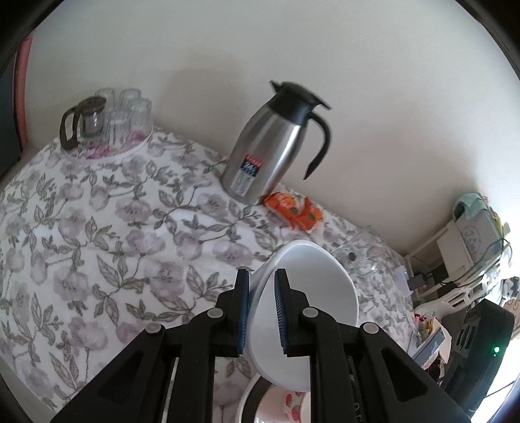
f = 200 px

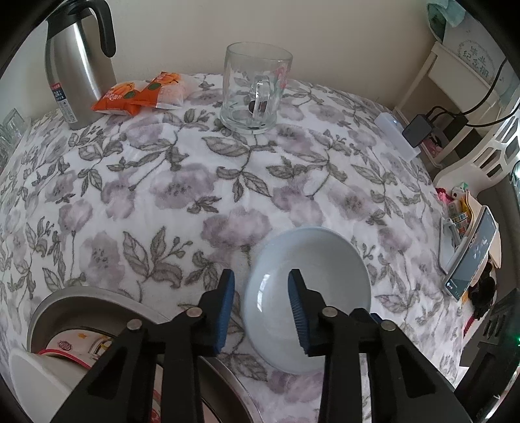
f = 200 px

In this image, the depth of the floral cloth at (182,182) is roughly 21.3 cm.
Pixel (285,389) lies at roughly 14.6 cm from the camera.
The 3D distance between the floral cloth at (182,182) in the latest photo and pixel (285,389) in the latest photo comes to 25.0 cm.
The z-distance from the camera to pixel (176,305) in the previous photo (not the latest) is 26.8 cm.
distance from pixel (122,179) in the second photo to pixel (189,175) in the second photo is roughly 9.1 cm
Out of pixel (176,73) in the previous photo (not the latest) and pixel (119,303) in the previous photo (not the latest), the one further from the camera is pixel (176,73) in the previous photo (not the latest).
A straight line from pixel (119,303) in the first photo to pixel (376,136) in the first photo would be 66.3 cm long.
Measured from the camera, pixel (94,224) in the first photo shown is 26.5 cm away.
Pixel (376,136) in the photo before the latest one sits 43.3 cm from the camera.
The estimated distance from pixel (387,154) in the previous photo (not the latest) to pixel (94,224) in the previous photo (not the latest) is 71.4 cm.
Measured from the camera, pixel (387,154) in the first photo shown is 45.9 cm away.
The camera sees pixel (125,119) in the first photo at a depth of 32.7 cm.
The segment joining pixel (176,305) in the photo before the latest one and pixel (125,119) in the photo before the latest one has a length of 40.2 cm.
